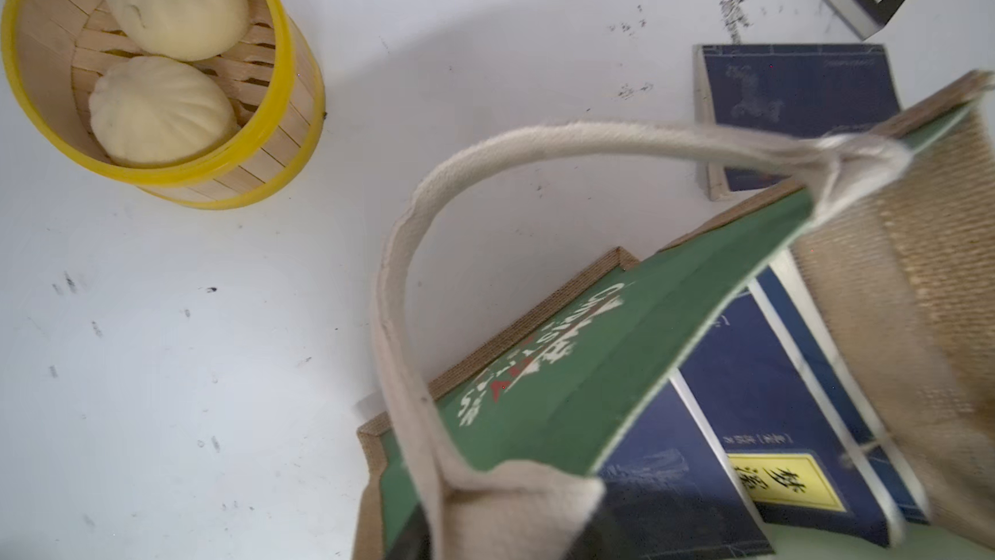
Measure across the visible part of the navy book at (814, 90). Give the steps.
True size ≈ 18.9 cm
Opposite edges: (697, 91), (894, 90)
Size in the image = √((894 - 697)² + (91 - 90)²) = 197 px
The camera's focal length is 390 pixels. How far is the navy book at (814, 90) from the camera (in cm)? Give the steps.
Distance = focal length × true size / size in the image = 390 × 18.9 / 197 = 37.4 cm
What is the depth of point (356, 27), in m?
0.319
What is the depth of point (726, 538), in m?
0.216
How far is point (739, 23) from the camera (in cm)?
35.8
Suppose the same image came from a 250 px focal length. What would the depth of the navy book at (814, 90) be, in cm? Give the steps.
Distance = focal length × true size / size in the image = 250 × 18.9 / 197 = 24.0 cm
